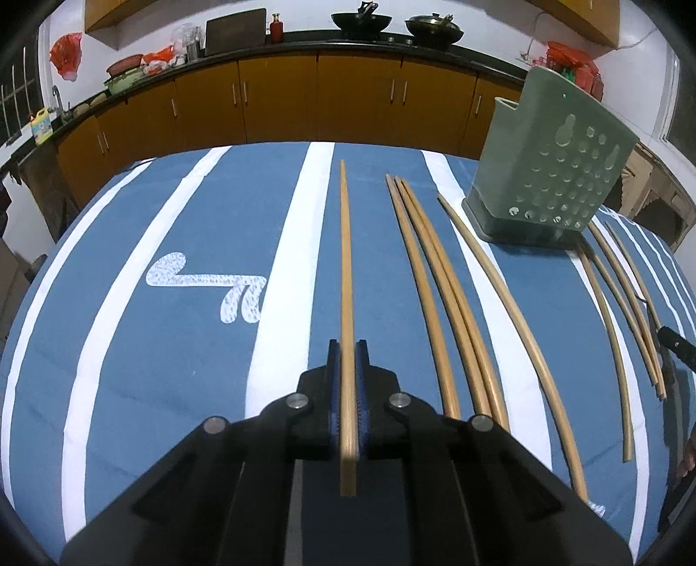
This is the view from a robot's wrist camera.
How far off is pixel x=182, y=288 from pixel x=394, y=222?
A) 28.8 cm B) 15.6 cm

B

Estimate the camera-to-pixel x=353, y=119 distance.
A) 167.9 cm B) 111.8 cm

B

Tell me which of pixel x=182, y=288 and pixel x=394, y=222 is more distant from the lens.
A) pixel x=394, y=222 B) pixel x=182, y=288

A

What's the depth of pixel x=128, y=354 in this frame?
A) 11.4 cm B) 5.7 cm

A

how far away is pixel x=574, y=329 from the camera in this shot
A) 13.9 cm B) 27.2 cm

A

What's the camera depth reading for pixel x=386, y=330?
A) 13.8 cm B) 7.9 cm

A

